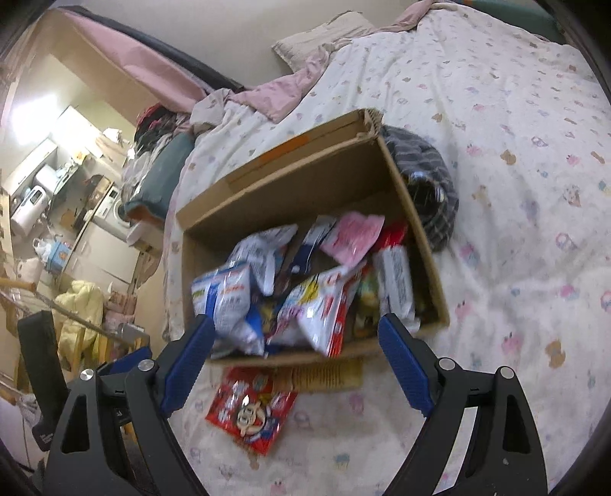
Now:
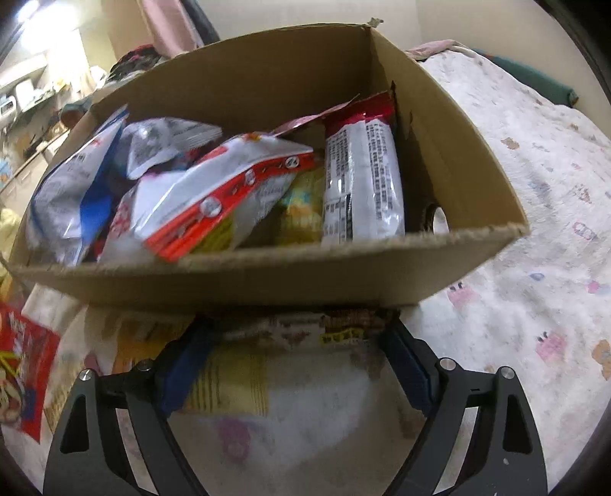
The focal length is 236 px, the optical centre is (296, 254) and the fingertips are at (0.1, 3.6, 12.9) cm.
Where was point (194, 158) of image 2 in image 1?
[285, 250]
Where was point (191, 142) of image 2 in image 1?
[280, 242]
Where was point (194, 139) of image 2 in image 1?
[282, 239]
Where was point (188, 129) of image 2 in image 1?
[276, 235]
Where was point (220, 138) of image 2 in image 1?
[298, 232]
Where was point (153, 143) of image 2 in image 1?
[262, 259]
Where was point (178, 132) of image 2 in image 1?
[270, 240]
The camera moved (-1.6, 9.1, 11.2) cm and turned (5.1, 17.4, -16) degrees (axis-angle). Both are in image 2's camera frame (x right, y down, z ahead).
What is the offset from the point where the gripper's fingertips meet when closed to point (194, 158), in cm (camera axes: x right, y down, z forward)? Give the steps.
Match in image 1: (285, 250)
Lens distortion: too large to triangulate
Depth by eye ≈ 18.5 cm
Right of the camera ≈ -9.1 cm
Down from the camera ≈ -8.6 cm
From the fingertips = (right, down, depth) − fingertips = (-9.1, -8.6, 18.5) − (0.1, 3.6, 12.9) = (-9.2, -12.2, 5.6) cm
If I closed now, would that point be between the fingertips? no
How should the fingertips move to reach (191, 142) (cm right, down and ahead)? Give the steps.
Match in image 1: (280, 242)
Lens distortion: too large to triangulate
Depth by eye ≈ 17.4 cm
Right of the camera ≈ -9.1 cm
Down from the camera ≈ -9.7 cm
From the fingertips = (right, down, depth) − fingertips = (-9.1, -9.7, 17.4) − (0.1, 3.6, 12.9) = (-9.2, -13.3, 4.5) cm
If I closed now, would that point be between the fingertips? no
